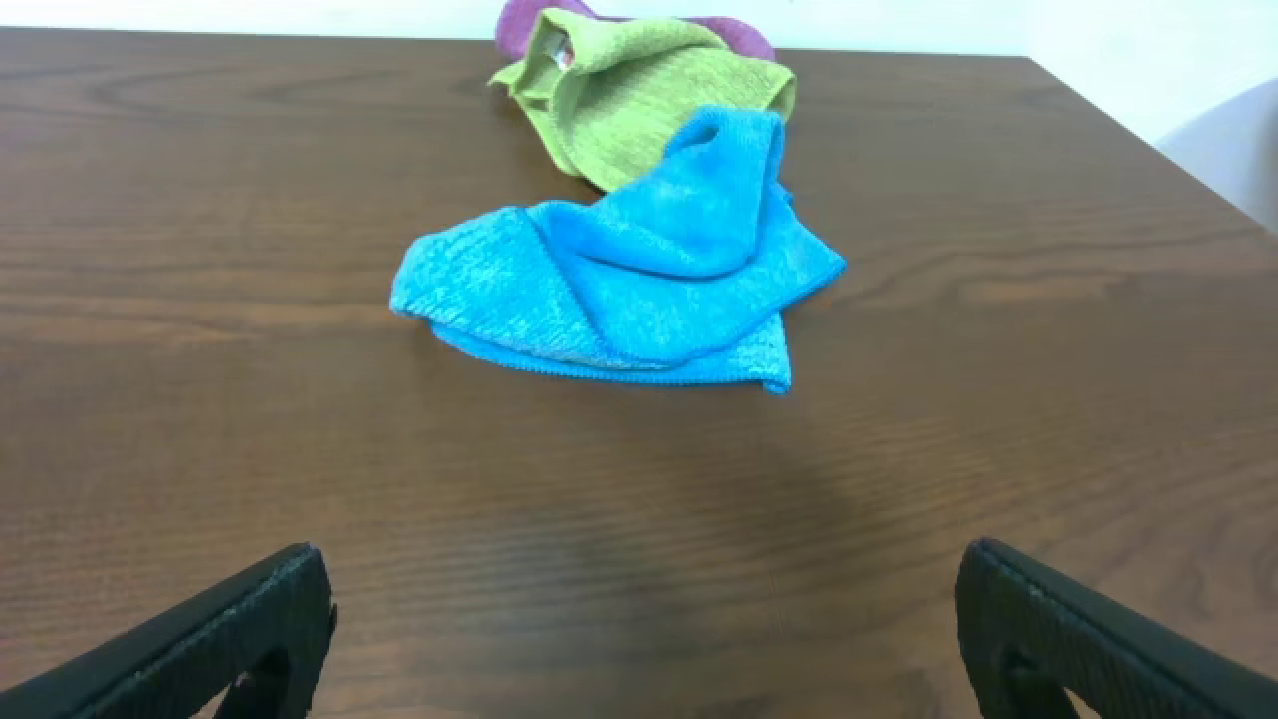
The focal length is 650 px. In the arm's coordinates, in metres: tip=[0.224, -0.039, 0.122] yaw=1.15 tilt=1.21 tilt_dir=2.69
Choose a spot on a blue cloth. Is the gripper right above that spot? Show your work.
Blue cloth: pixel (632, 288)
Going straight down, the gripper lands: below the image
Offset right in the image ≈ 0.007 m
Offset up in the image ≈ 0.200 m
Image right, in the arm's axes = (cos(yaw), sin(yaw)) = (cos(1.15), sin(1.15)) = (0.408, 0.913)
Image up, in the arm's axes = (-sin(yaw), cos(yaw)) = (-0.913, 0.408)
Move = offset right · image right + offset up · image up = 0.007 · (0.408, 0.913) + 0.200 · (-0.913, 0.408) = (-0.180, 0.088) m
Target = tip + move = (0.224, -0.039) + (-0.180, 0.088) = (0.044, 0.049) m
Distance to move = √((-0.180)² + 0.088²) = 0.200 m
Lined up (within 0.02 m)? 0.200 ≥ 0.02, so no
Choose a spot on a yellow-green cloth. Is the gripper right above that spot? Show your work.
Yellow-green cloth: pixel (610, 88)
Going straight down, the gripper lands: below the image
Offset right in the image ≈ -0.010 m
Offset up in the image ≈ 0.353 m
Image right, in the arm's axes = (cos(yaw), sin(yaw)) = (cos(1.15), sin(1.15)) = (0.408, 0.913)
Image up, in the arm's axes = (-sin(yaw), cos(yaw)) = (-0.913, 0.408)
Move = offset right · image right + offset up · image up = -0.010 · (0.408, 0.913) + 0.353 · (-0.913, 0.408) = (-0.326, 0.135) m
Target = tip + move = (0.224, -0.039) + (-0.326, 0.135) = (-0.102, 0.096) m
Distance to move = √((-0.326)² + 0.135²) = 0.353 m
Lined up (within 0.02 m)? 0.353 ≥ 0.02, so no
